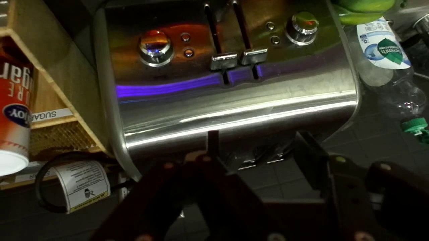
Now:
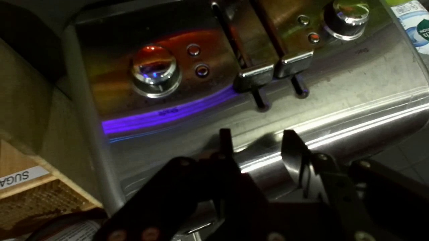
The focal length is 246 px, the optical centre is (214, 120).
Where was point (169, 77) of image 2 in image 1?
[164, 53]
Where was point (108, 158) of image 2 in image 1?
[116, 102]
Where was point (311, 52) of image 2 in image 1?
[266, 49]
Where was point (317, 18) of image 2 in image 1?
[282, 26]
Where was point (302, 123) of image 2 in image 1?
[252, 98]
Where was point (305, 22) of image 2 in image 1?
[271, 28]
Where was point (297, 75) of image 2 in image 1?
[257, 65]
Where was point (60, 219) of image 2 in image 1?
[73, 154]
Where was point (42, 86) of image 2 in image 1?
[72, 51]
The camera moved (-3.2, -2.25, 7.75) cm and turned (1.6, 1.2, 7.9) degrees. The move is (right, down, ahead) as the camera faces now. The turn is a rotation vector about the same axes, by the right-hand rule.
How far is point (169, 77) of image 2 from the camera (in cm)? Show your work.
Match in image 1: (164, 53)
Lens distortion: small
Corrected for the turn = (164, 53) rotated by (-1.6, -1.2, -7.9) degrees = (151, 68)
Shift in x = 151 - 169 = -18 px
Pixels from centre = 151 - 214 = -63 px
Depth = (focal length * move right - pixels from centre * move ahead) / shift = (246 * (-3.2) - (-63) * 7.75) / (-18) = (-787.2 - (-488.25)) / (-18) = -298.95 / (-18) = 16.6 cm
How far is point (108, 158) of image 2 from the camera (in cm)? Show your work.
Match in image 1: (116, 102)
Lens distortion: small
Corrected for the turn = (116, 102) rotated by (-1.6, -1.2, -7.9) degrees = (109, 123)
Shift in y = 123 - 158 = -35 px
Pixels from centre = 123 - 120 = 3 px
Depth = (focal length * move down - pixels from centre * move ahead) / shift = (246 * (-2.25) - 3 * 7.75) / (-35) = (-553.5 - 23.25) / (-35) = -576.75 / (-35) = 16.5 cm
